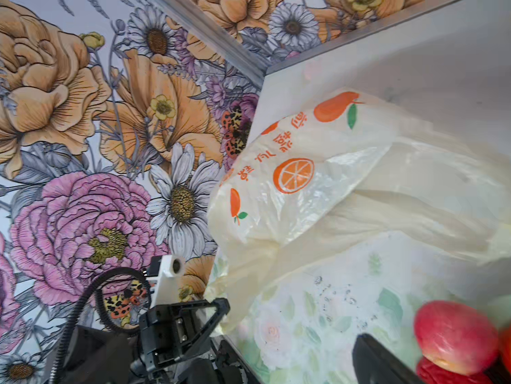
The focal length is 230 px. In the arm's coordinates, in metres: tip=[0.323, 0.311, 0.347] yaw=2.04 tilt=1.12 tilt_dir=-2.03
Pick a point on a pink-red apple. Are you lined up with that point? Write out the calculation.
Pink-red apple: pixel (455, 333)
Spot straight below the gripper: (417, 319)
Gap right in the picture ≈ 0.030 m
Gap up in the picture ≈ -0.009 m
Picture right, in the arm's axes = (cos(yaw), sin(yaw)) = (cos(2.04), sin(2.04)) = (-0.452, 0.892)
Picture up, in the arm's axes = (-sin(yaw), cos(yaw)) = (-0.892, -0.452)
Move = gap right × picture right + gap up × picture up = 0.030 × (-0.452, 0.892) + (-0.009) × (-0.892, -0.452) = (-0.006, 0.031) m
Target = tip + move = (0.323, 0.311) + (-0.006, 0.031) = (0.317, 0.342) m
Distance to move = √((-0.006)² + 0.031²) = 0.032 m
Lined up (within 0.02 m)? 0.032 ≥ 0.02, so no
